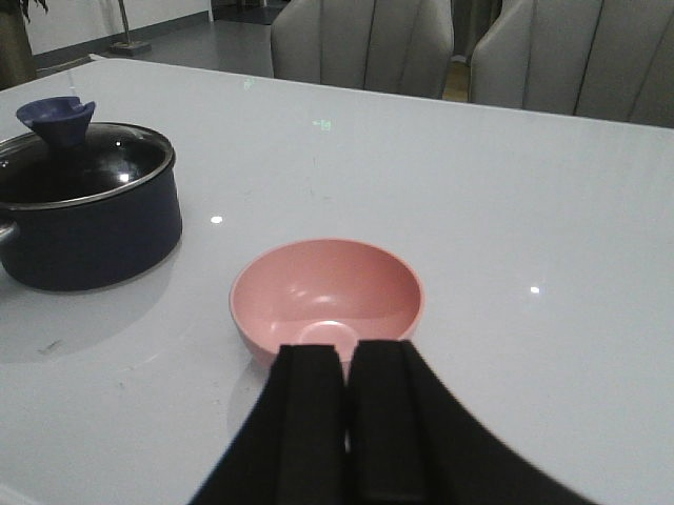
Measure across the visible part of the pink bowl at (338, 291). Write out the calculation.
True span ≈ 13.4 cm
Edges: (230, 306), (422, 296)
Span in pixels = √((422 − 230)² + (306 − 296)²) = 192 px
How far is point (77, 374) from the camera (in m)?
0.375
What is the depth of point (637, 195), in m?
0.609
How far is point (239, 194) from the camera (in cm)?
60.3
